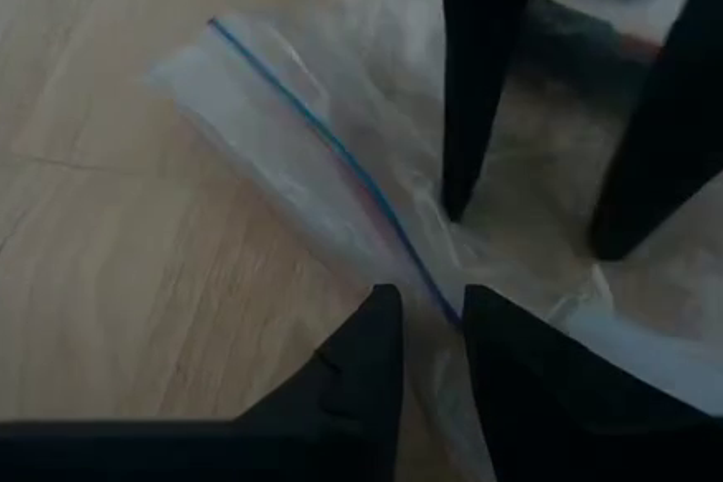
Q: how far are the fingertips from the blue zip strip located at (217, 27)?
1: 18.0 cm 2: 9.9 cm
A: 2
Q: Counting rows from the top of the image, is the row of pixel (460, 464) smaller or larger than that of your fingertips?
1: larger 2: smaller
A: 1
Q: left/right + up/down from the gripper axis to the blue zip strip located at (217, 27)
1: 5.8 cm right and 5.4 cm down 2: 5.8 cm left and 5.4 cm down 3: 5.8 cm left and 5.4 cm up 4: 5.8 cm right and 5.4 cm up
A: 3
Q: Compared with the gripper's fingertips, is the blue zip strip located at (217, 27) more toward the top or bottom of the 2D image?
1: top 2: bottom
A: 1
